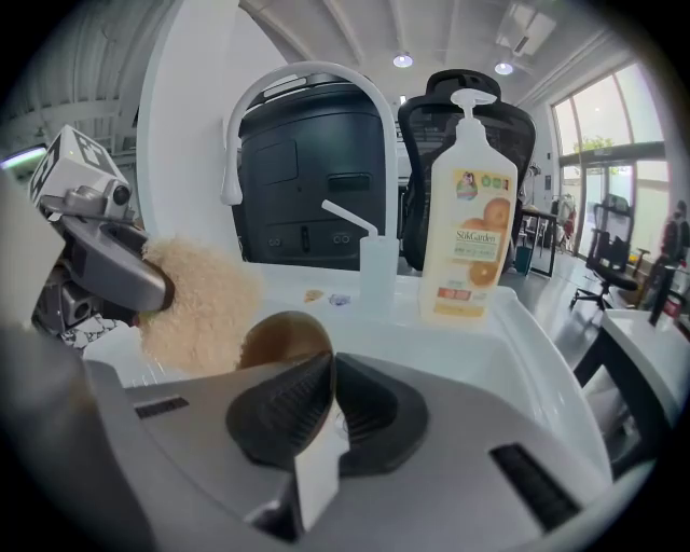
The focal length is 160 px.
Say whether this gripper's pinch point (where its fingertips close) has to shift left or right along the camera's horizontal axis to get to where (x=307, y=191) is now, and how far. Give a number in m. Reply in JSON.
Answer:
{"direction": "left", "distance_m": 0.079}

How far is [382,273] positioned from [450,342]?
5.57 inches

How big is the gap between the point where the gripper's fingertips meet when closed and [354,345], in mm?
166

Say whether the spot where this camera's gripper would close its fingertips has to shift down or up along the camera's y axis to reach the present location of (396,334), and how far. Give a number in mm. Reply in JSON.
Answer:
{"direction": "down", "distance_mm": 36}

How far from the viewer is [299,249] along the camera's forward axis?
1.703 feet

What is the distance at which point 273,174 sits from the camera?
0.440 meters

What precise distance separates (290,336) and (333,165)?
1.481 feet

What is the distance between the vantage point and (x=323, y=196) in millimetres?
441

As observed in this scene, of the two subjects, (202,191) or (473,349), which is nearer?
(473,349)

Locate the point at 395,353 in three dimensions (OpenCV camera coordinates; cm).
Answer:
(9.0, 12.1, 23.0)

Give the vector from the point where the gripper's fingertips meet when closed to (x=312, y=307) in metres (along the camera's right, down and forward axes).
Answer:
(-0.038, 0.005, 0.178)

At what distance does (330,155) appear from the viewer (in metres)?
0.394

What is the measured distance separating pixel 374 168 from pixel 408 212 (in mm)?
279

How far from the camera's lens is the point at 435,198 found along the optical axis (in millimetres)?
177

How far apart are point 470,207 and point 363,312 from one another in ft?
0.669

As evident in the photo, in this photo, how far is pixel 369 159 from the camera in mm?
393

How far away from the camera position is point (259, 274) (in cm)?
40.6

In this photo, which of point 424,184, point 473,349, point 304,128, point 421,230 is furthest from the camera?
point 421,230

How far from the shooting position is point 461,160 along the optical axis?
12.7cm

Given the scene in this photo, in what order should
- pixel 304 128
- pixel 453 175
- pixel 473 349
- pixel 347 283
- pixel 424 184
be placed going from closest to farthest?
pixel 453 175 → pixel 473 349 → pixel 347 283 → pixel 304 128 → pixel 424 184

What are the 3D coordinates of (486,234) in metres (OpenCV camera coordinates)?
(0.164, -0.045, 0.139)

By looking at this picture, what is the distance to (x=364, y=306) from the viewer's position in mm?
256

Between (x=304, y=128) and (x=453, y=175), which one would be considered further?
(x=304, y=128)

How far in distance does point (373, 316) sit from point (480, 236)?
180 mm

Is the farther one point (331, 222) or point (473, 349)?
point (331, 222)

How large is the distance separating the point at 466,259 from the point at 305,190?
439 mm

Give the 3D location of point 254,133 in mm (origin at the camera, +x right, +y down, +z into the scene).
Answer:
(-269, -465, 396)
